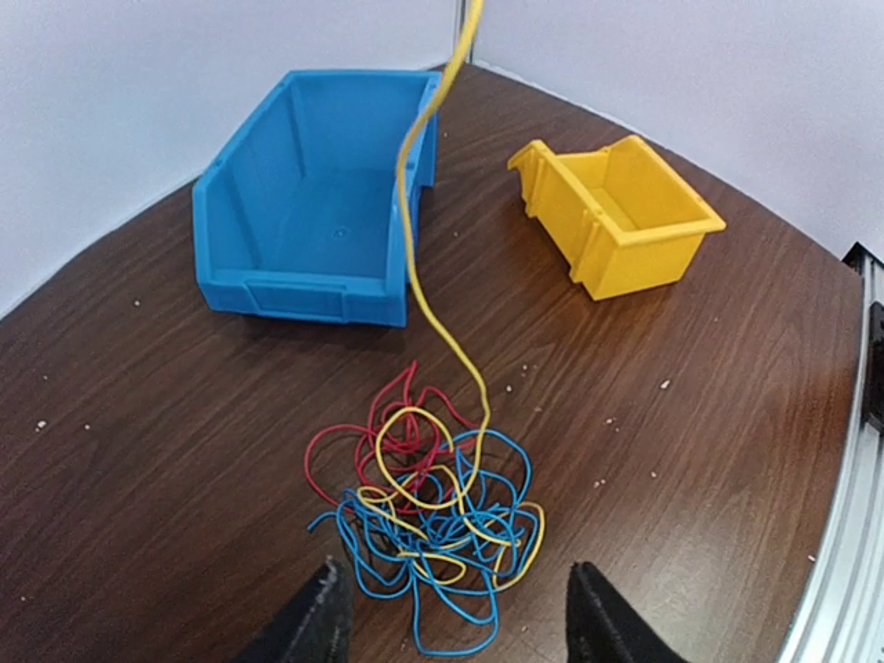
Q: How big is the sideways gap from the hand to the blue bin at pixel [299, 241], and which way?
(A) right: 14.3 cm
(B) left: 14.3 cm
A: (B) left: 14.3 cm
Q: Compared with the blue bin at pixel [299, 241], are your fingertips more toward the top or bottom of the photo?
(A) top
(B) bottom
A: (B) bottom
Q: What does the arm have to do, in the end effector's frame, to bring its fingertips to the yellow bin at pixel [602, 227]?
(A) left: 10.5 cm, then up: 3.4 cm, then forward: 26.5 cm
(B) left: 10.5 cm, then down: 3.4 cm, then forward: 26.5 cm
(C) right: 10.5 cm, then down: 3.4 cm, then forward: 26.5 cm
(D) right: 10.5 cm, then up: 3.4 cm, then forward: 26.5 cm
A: (D) right: 10.5 cm, then up: 3.4 cm, then forward: 26.5 cm
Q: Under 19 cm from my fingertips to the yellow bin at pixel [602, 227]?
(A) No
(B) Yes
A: (A) No
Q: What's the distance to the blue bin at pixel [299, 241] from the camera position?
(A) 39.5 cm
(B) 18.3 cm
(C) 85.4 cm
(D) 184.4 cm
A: (A) 39.5 cm
